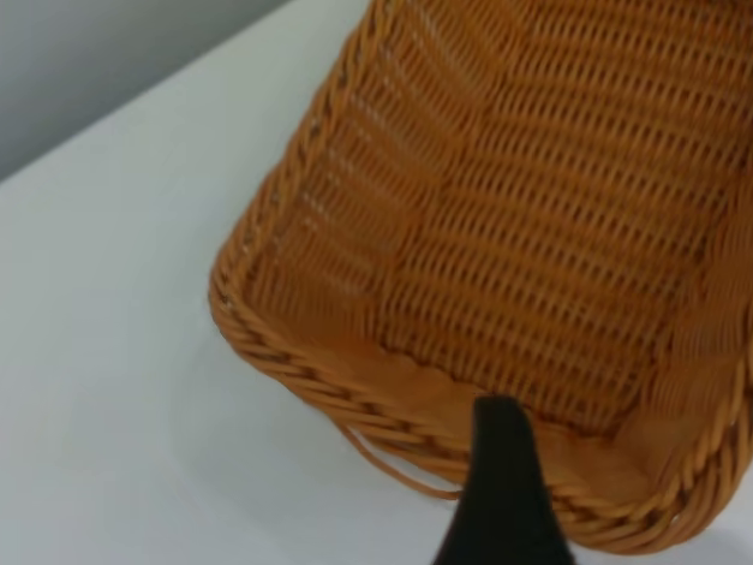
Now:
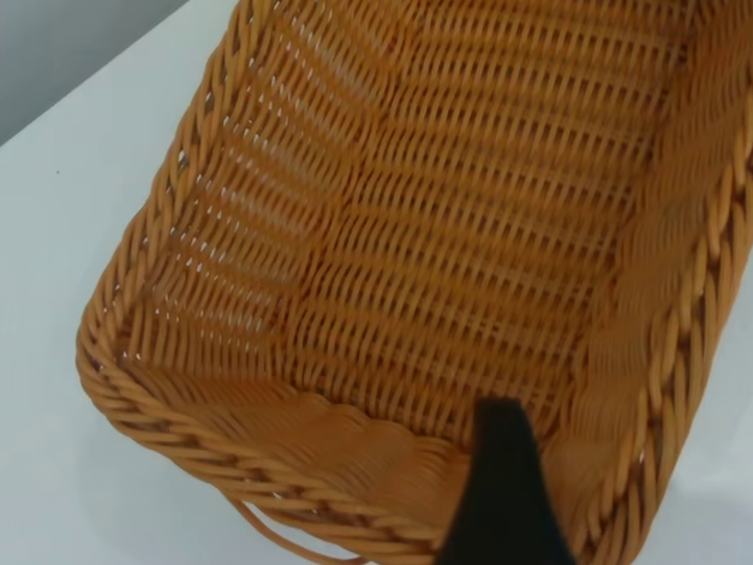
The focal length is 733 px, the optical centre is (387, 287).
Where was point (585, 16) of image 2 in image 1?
[689, 32]
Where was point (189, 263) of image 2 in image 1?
[307, 222]
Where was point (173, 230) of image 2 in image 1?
[300, 190]
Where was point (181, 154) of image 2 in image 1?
[314, 122]
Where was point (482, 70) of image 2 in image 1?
[586, 73]
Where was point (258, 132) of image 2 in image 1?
[379, 111]
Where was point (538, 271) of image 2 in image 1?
[628, 260]
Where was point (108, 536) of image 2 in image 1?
[199, 470]
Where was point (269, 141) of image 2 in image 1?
[387, 120]
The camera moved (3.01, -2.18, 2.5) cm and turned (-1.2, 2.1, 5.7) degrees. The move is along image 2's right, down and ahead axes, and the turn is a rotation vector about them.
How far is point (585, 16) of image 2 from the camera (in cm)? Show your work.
In image 1: (689, 32)
Lens distortion: small
With the camera's turn undone = (689, 32) rotated by (1.2, -2.1, -5.7) degrees = (633, -9)
Parallax in x = 633 - 585 = 48 px
Pixels from centre = 633 - 387 = 246 px
Depth = (focal length * move right - pixels from centre * move ahead) / parallax = (733 * 3.01 - 246 * 2.5) / 48 = (2206.33 - 615) / 48 = 1591.33 / 48 = 33.2 cm
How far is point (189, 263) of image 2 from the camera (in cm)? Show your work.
In image 1: (307, 222)
Lens distortion: small
With the camera's turn undone = (307, 222) rotated by (1.2, -2.1, -5.7) degrees = (273, 216)
Parallax in x = 273 - 189 = 84 px
Pixels from centre = 273 - 387 = -114 px
Depth = (focal length * move right - pixels from centre * move ahead) / parallax = (733 * 3.01 - (-114) * 2.5) / 84 = (2206.33 - (-285)) / 84 = 2491.33 / 84 = 29.7 cm
